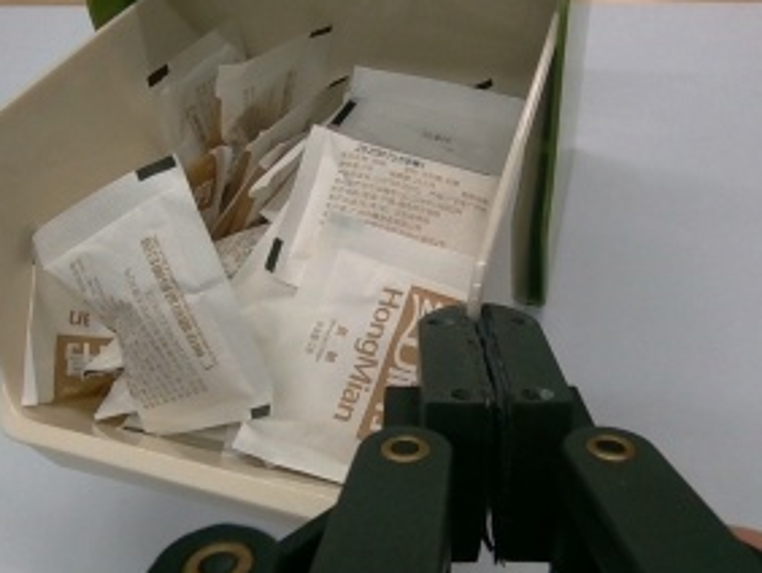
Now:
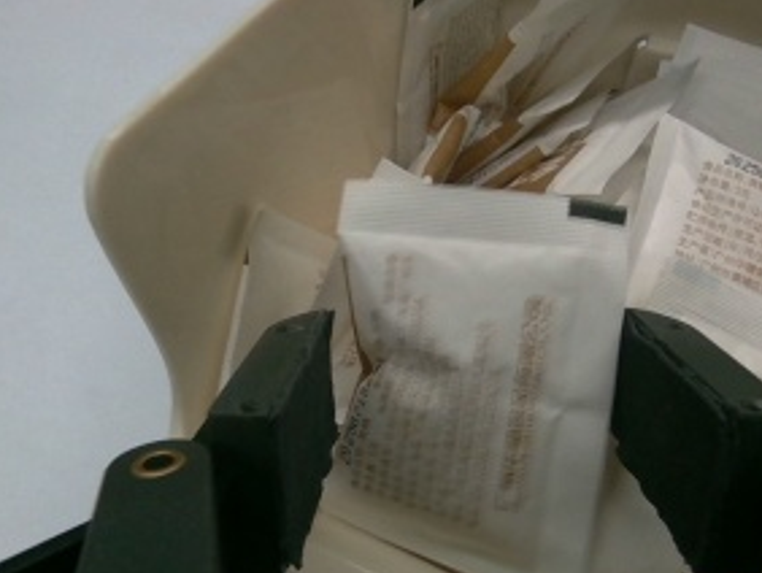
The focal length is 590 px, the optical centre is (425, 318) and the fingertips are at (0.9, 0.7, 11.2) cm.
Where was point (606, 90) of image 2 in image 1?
[315, 118]
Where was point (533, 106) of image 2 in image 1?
[257, 138]
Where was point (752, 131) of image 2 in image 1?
[398, 129]
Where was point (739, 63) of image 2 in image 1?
[390, 87]
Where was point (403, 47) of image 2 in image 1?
[156, 114]
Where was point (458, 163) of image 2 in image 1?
[226, 189]
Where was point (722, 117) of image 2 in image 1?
[379, 124]
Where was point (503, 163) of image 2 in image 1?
[246, 181]
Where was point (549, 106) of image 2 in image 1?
[266, 136]
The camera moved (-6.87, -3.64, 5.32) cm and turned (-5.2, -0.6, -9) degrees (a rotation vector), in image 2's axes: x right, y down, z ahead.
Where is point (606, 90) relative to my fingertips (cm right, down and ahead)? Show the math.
Match in image 1: (315, 118)
Lens distortion: small
With the camera's turn undone = (315, 118) rotated by (5.2, 0.6, 9) degrees = (355, 42)
Parallax in x = 355 - 606 = -251 px
Pixels from centre = 355 - 425 = -70 px
Depth = (focal length * move right - pixels from centre * move ahead) / parallax = (590 * (-6.87) - (-70) * 5.32) / (-251) = (-4053.3 - (-372.4)) / (-251) = -3680.9 / (-251) = 14.7 cm
Right of the camera = (x - centre x) * depth / focal length = (606 - 425) * 14.7 / 590 = 4.5 cm
Down from the camera = (y - centre y) * depth / focal length = (90 - 318) * 14.7 / 590 = -5.7 cm
Offset = (right, down, depth) - fingertips = (4.5, -5.7, 14.7) - (0.9, 0.7, 11.2) = (3.6, -6.4, 3.5) cm
Would the fingertips close on that exact spot? no
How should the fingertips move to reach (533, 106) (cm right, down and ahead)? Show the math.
Match in image 1: (257, 138)
Lens distortion: small
With the camera's turn undone = (257, 138) rotated by (5.2, 0.6, 9) degrees = (293, 54)
Parallax in x = 293 - 533 = -240 px
Pixels from centre = 293 - 425 = -132 px
Depth = (focal length * move right - pixels from centre * move ahead) / parallax = (590 * (-6.87) - (-132) * 5.32) / (-240) = (-4053.3 - (-702.24)) / (-240) = -3351.06 / (-240) = 14.0 cm
Right of the camera = (x - centre x) * depth / focal length = (533 - 425) * 14.0 / 590 = 2.6 cm
Down from the camera = (y - centre y) * depth / focal length = (106 - 318) * 14.0 / 590 = -5.0 cm
Offset = (right, down, depth) - fingertips = (2.6, -5.0, 14.0) - (0.9, 0.7, 11.2) = (1.7, -5.7, 2.8) cm
Would the fingertips close on that exact spot? no
